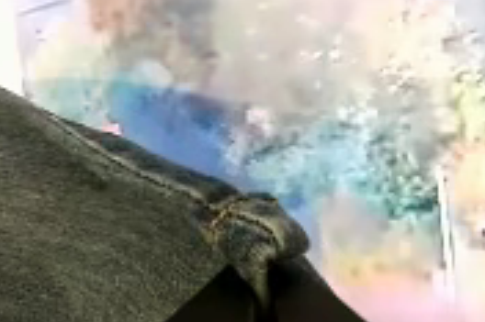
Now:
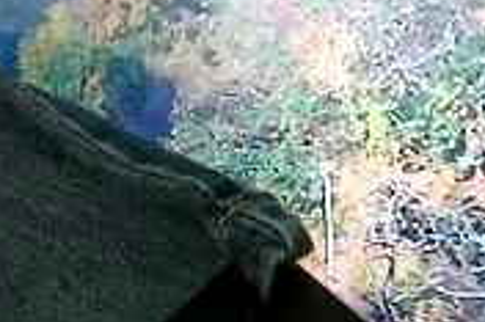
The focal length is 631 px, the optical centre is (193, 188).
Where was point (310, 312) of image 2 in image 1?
on the gripper
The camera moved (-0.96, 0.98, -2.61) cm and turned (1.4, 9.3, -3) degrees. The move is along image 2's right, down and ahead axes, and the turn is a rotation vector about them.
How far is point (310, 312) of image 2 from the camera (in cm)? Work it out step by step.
Same point in image 1: it moves with the camera, so can't triangulate
Depth ≈ 12.4 cm
